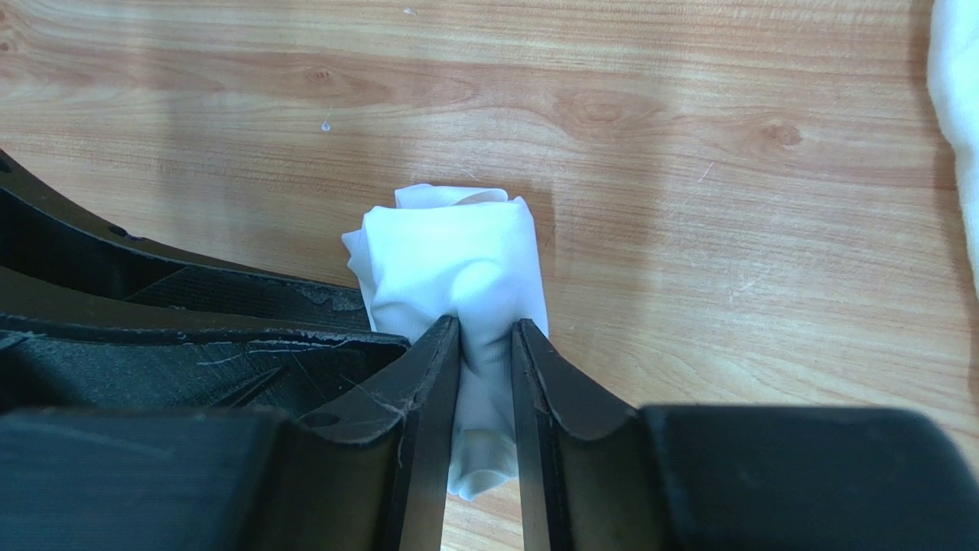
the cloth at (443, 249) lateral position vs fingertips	10 mm to the left
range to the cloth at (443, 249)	134 mm
